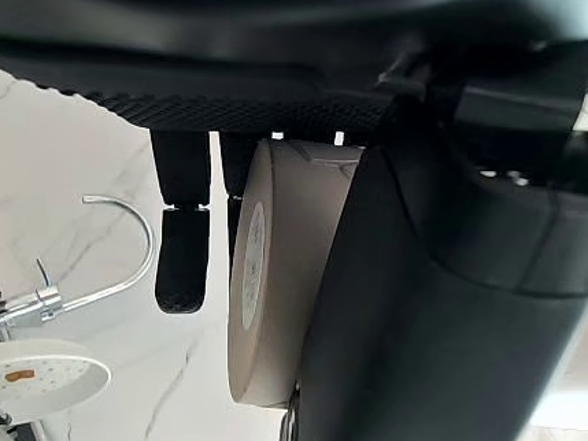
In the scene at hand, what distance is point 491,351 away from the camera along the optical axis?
0.203 ft

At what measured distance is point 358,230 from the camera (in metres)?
0.076

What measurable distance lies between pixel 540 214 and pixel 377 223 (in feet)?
0.084

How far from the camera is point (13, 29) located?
5.3 centimetres

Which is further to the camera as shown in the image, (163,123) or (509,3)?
(163,123)

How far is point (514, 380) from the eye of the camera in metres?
0.063

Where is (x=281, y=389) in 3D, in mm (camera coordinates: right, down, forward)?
(-3, 39, 98)

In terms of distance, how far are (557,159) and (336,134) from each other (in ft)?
0.194

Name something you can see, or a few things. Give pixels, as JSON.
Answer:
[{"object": "cup", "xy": [292, 262]}]

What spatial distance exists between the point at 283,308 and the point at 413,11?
0.206 ft

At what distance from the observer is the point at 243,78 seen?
0.210ft

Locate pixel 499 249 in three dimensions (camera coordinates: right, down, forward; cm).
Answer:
(2.6, 0.4, 5.4)

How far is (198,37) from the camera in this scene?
5.7cm

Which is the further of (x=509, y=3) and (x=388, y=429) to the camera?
(x=388, y=429)

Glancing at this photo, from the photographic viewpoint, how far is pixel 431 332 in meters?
0.064

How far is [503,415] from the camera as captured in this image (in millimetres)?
67

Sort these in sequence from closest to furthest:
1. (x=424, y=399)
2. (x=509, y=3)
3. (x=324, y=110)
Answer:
(x=509, y=3) < (x=424, y=399) < (x=324, y=110)

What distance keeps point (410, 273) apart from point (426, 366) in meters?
0.017
